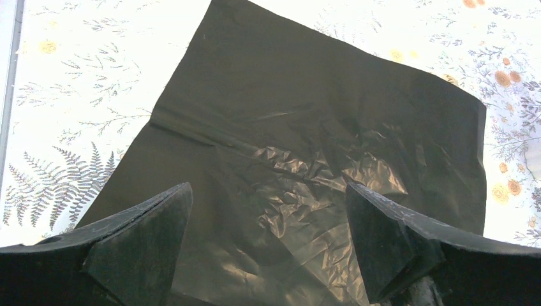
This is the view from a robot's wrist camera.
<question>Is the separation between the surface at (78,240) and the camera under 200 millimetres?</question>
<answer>Yes.</answer>
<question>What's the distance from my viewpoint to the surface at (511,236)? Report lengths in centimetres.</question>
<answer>Roughly 46.4 centimetres.</answer>
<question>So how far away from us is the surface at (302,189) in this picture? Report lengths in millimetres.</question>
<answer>394 millimetres from the camera.</answer>
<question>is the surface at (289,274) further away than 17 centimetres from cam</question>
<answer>Yes.</answer>
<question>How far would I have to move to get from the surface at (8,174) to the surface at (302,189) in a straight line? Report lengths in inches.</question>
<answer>~14.2 inches</answer>
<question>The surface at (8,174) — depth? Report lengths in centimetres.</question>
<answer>The surface at (8,174) sits about 31.6 centimetres away.</answer>
